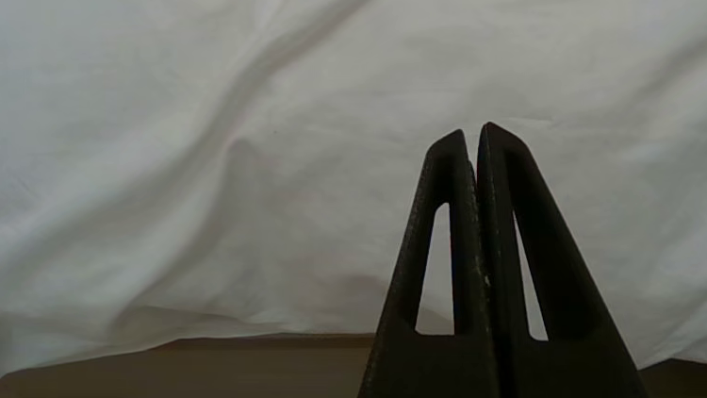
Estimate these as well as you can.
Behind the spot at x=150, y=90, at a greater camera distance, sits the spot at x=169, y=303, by 5.2cm.
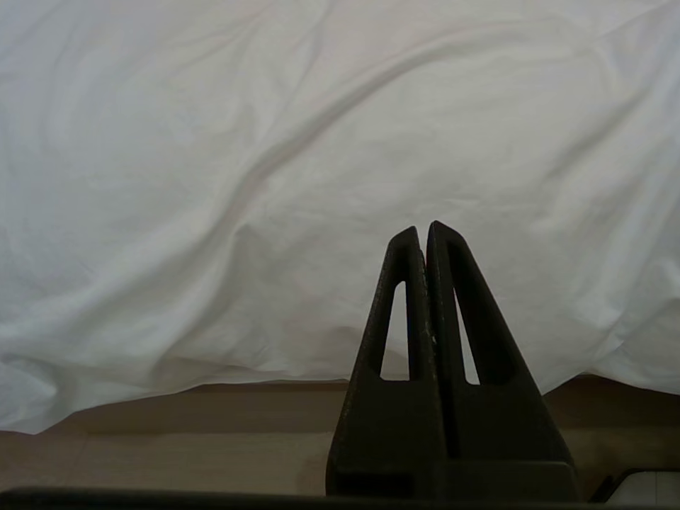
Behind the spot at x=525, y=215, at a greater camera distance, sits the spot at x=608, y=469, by 39.4cm.
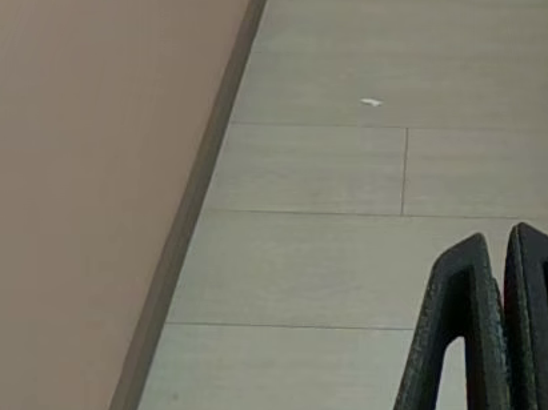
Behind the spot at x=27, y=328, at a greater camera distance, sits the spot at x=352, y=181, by 47.5cm.
